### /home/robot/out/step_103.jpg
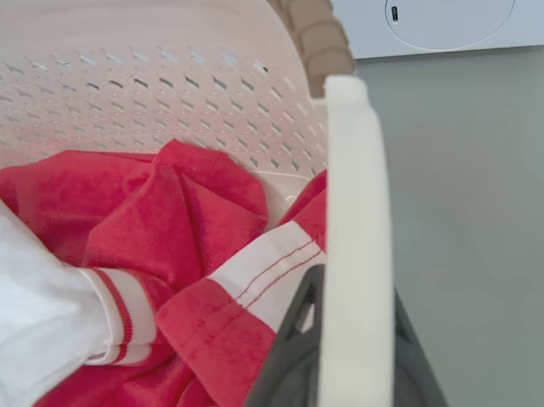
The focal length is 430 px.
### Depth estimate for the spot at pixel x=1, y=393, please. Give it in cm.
About 16.2 centimetres.

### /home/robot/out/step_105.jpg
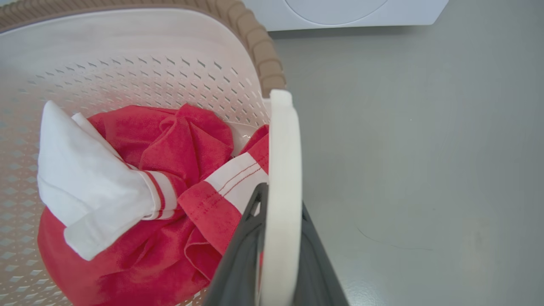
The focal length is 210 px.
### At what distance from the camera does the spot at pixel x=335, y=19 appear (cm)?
Approximately 21.6 centimetres.

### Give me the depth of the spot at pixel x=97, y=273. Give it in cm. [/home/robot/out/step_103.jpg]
I'd estimate 17.5 centimetres.

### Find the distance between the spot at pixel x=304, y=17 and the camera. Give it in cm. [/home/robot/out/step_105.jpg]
Approximately 21.5 centimetres.

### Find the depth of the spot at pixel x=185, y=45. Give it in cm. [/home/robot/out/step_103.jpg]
About 18.8 centimetres from the camera.

